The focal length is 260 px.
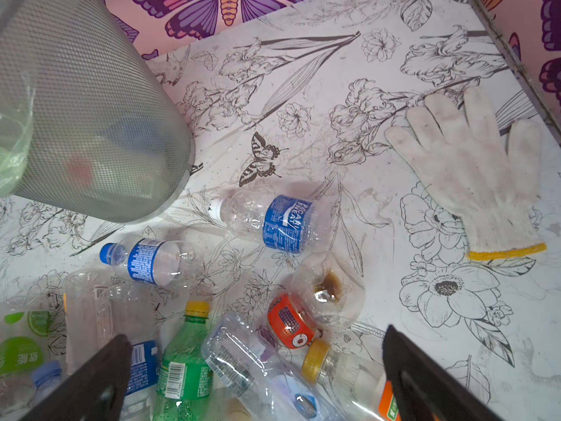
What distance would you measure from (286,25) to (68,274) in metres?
0.568

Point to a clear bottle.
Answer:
(288, 224)

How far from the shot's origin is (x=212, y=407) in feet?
0.967

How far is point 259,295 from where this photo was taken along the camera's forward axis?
349 millimetres

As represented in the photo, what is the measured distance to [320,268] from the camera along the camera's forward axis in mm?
345

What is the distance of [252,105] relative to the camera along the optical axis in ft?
1.449

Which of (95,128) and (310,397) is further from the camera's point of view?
(310,397)

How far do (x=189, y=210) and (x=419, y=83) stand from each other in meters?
0.390

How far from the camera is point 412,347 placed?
8.8cm

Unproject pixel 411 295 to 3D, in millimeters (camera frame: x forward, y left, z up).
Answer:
(320, -150, -91)

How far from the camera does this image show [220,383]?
0.314 m

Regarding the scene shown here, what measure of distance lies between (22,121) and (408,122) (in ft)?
1.429

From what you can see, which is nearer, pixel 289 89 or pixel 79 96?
pixel 79 96

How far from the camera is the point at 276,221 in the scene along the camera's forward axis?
0.309 meters

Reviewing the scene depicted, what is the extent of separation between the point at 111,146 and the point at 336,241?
292 millimetres

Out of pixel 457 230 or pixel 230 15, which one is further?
pixel 230 15

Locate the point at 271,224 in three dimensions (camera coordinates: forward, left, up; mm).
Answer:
(312, 12, -15)

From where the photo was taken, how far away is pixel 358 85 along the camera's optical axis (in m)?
0.416
